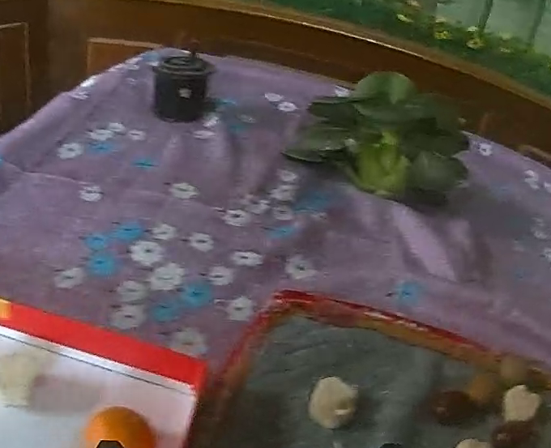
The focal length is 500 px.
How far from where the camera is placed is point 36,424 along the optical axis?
8.54 inches

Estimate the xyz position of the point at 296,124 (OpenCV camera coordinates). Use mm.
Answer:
(25, -118, 582)

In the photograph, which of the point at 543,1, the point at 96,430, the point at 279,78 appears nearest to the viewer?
the point at 96,430

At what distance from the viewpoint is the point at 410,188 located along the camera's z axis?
1.536ft

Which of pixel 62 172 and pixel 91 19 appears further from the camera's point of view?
pixel 91 19

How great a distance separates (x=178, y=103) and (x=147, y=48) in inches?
36.31

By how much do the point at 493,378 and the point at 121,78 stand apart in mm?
528

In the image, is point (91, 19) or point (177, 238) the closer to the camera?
point (177, 238)

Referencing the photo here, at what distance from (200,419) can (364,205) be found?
275 millimetres

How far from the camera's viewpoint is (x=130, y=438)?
20.0 centimetres

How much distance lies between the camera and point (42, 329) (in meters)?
0.255

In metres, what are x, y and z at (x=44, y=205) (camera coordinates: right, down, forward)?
(-0.186, -0.022, 0.379)

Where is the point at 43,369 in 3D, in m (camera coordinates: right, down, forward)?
(-0.129, 0.076, 0.246)

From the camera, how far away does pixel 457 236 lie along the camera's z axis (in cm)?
43.5

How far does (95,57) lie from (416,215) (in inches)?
48.51

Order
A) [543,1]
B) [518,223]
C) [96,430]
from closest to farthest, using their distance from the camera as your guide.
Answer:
[96,430] → [518,223] → [543,1]

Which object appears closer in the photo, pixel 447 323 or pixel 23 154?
pixel 447 323

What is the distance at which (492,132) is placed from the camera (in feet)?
4.370

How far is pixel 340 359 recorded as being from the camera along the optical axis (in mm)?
295

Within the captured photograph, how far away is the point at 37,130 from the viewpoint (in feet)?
1.511

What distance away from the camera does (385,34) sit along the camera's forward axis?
4.192 feet

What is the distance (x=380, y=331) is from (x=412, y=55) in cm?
110.6

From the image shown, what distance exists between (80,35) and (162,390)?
1354mm
